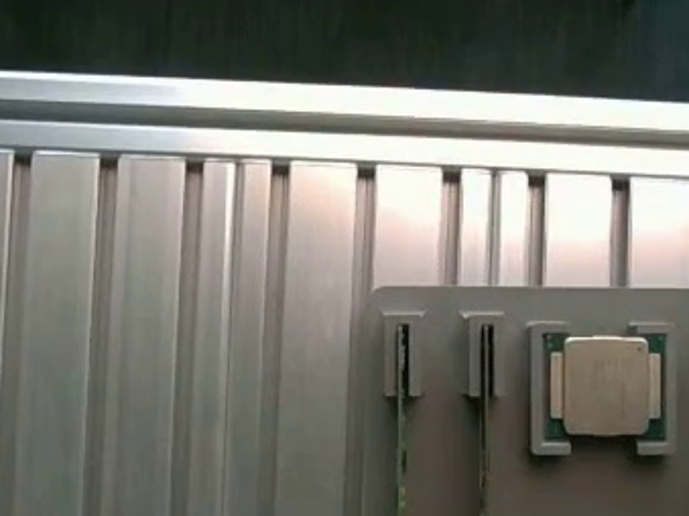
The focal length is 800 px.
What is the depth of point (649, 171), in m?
0.377
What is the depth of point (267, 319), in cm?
37.0
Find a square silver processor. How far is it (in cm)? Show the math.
Position in the image: (606, 368)
Endpoints: (606, 338), (606, 435)
Span in pixels = 435 - 338 = 97 px
Actual span ≈ 4.3 cm
Distance from the camera = focal length × actual span / span in pixels = 800 × 4.3 / 97 = 35.5 cm
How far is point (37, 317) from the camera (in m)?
0.366
